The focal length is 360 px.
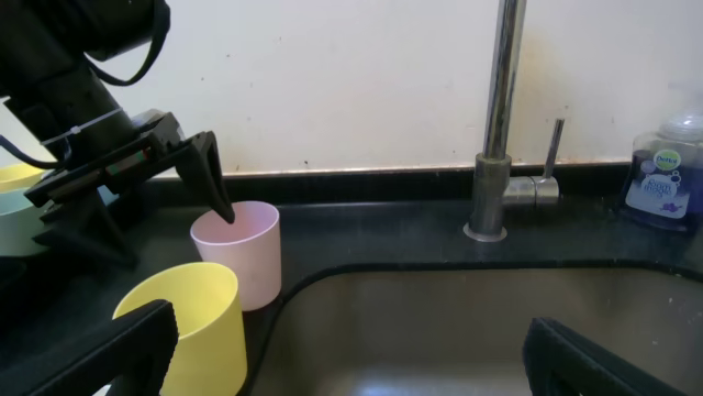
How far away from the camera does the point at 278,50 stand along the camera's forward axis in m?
0.437

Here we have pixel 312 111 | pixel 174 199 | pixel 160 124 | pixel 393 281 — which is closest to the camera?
pixel 160 124

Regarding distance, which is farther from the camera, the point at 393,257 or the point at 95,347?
the point at 393,257

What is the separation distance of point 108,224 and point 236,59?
25.1 cm

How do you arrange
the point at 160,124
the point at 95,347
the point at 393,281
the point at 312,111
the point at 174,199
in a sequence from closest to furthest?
the point at 95,347 → the point at 160,124 → the point at 393,281 → the point at 312,111 → the point at 174,199

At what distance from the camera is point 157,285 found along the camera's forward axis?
0.818 ft

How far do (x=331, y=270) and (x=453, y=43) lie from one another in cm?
30.0

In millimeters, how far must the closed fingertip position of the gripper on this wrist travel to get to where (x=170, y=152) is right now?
230

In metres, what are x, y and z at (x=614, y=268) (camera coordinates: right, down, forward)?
(0.278, 0.071, 0.375)

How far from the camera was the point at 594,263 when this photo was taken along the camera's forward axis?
373 millimetres

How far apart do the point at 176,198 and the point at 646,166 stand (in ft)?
1.981

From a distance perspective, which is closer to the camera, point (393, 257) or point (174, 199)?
point (393, 257)

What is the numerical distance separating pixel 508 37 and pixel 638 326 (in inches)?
11.17

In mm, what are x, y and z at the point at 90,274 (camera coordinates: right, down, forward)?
(-288, 81, 396)

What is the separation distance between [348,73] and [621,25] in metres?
0.323

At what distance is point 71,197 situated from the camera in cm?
24.7

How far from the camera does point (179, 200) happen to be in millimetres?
518

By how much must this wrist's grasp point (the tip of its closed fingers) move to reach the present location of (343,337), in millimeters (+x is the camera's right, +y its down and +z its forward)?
(-7, 94, 232)

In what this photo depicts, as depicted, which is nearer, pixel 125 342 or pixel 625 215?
pixel 125 342

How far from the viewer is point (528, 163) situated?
49.2 centimetres

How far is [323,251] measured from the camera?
411 millimetres

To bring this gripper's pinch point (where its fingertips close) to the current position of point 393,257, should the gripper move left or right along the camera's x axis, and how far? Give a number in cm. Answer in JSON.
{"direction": "right", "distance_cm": 4.7}

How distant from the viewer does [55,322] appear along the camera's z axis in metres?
0.332

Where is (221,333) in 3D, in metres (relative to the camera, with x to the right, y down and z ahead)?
(-0.079, 0.081, 0.220)

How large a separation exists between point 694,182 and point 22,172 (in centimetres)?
81.5

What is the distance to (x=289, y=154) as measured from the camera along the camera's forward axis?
0.494 metres

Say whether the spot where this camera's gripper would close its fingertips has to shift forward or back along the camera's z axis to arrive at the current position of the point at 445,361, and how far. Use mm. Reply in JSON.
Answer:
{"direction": "forward", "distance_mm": 196}
